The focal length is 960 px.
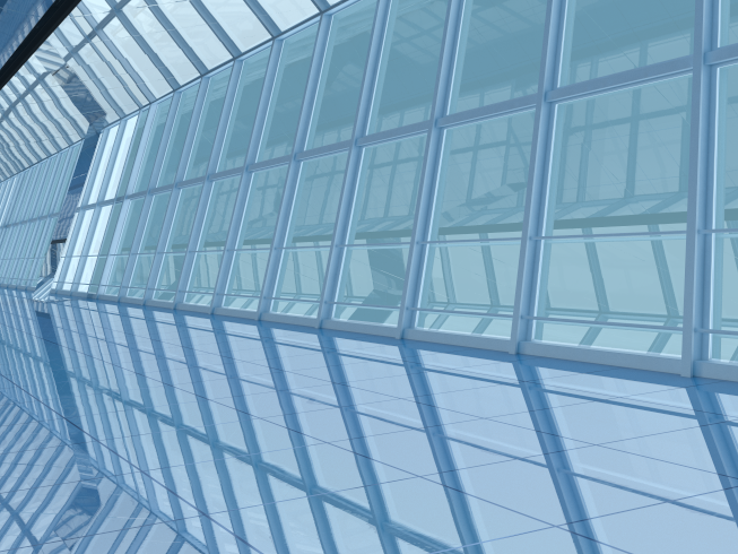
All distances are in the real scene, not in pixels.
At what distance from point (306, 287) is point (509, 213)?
40.4 feet

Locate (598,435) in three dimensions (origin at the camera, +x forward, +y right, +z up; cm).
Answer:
(561, 117, -74)

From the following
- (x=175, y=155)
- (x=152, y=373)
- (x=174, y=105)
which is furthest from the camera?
(x=175, y=155)

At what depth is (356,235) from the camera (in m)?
36.6

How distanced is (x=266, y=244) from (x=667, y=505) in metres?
30.2

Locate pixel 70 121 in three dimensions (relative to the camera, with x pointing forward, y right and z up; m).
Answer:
(23.45, -7.30, 3.54)

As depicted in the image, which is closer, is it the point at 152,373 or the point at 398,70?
the point at 152,373

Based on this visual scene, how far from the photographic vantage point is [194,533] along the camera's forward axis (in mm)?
4201

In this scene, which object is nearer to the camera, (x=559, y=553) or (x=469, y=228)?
(x=559, y=553)

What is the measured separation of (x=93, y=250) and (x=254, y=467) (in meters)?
19.4

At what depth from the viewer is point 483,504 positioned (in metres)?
4.41

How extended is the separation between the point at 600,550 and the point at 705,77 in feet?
16.1

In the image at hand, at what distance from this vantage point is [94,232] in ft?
77.8

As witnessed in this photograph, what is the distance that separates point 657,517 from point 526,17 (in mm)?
44504

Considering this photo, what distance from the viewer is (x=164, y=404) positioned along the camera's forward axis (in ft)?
24.2

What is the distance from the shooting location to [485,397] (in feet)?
22.9

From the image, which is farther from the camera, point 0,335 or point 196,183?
point 196,183

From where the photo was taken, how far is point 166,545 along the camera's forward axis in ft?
13.3

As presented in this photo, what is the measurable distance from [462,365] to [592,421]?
2.61m

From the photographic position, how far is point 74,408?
7.38m

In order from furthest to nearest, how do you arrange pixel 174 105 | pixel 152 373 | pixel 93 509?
pixel 174 105 > pixel 152 373 > pixel 93 509

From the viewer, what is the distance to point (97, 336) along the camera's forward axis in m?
13.2

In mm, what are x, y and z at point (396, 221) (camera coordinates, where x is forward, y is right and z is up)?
(38337, 1050, 2054)
